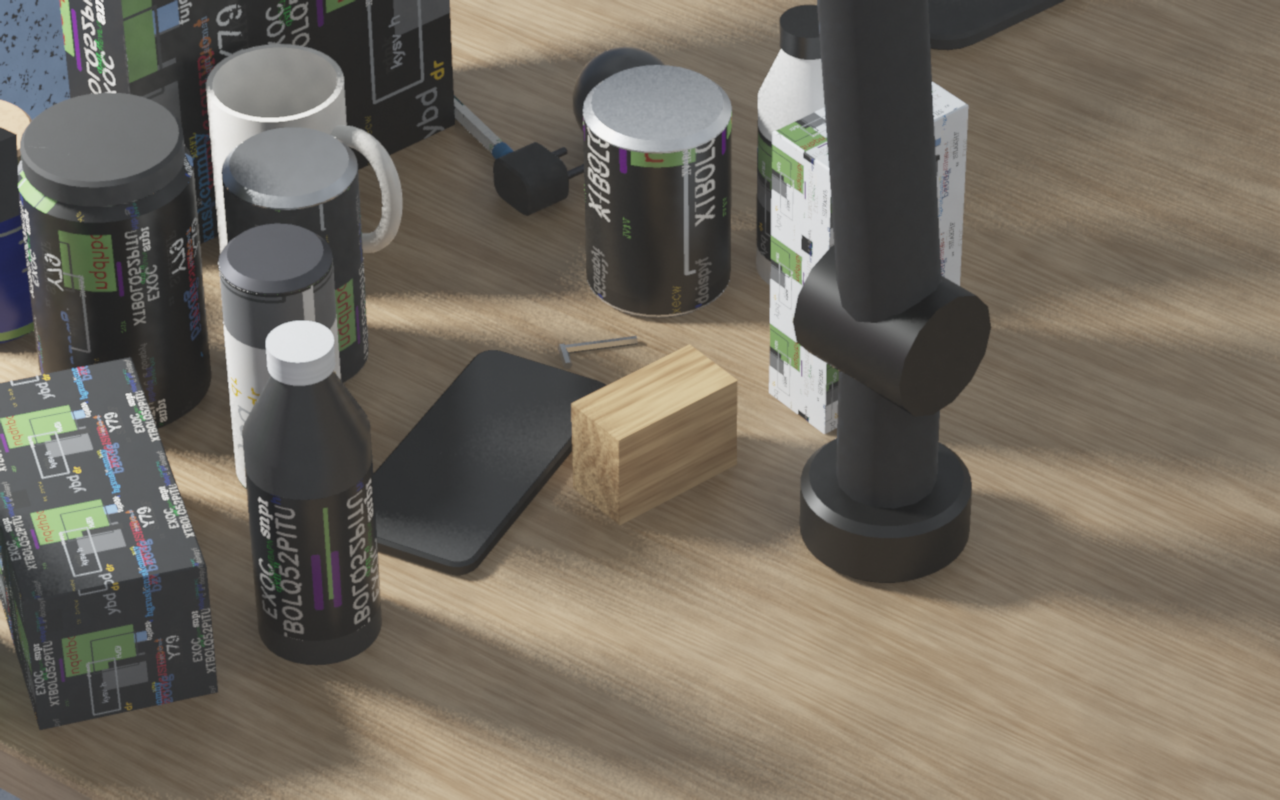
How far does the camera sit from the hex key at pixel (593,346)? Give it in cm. It's 217 cm away.
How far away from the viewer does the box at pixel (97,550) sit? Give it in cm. Estimated at 194 cm.
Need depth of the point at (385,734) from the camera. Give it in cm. It's roughly 196 cm from the lens.
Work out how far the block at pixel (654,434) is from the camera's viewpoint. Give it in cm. Approximately 205 cm.
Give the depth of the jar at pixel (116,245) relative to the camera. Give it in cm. Roughly 205 cm from the viewpoint.
